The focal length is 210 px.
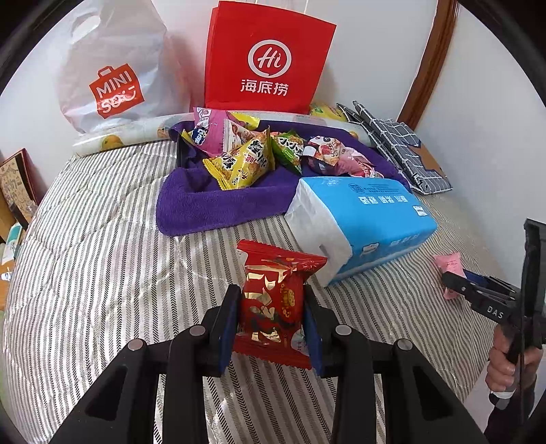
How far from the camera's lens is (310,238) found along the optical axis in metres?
0.181

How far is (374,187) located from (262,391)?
8.10 inches

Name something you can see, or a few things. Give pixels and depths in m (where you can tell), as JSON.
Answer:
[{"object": "blue tissue pack", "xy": [369, 218], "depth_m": 0.156}, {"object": "red paper bag", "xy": [270, 58], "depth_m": 0.288}, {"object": "purple towel-lined tray", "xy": [212, 201], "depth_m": 0.175}, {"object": "white Miniso bag", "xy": [113, 71]}]

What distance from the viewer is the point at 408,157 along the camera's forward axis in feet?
1.356

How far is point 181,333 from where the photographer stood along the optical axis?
7.2 cm

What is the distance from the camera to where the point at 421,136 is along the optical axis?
1.787 ft

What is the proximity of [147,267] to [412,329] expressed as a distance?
255mm

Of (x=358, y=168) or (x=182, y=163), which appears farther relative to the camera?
(x=358, y=168)

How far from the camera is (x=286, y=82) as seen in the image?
336 mm

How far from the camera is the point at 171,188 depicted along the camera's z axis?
0.171m

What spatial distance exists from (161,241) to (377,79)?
0.715m

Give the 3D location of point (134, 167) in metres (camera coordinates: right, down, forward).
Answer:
(-0.194, -0.101, 0.246)

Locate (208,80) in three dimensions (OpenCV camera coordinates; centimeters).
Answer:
(-11.3, -29.3, 30.0)

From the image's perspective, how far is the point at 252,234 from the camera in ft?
0.659

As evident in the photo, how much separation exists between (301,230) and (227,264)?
0.074m

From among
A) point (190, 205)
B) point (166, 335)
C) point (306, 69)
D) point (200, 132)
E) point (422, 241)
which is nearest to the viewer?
point (166, 335)

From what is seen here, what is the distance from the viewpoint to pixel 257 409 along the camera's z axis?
103 millimetres

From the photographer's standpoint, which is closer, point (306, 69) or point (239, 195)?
point (239, 195)
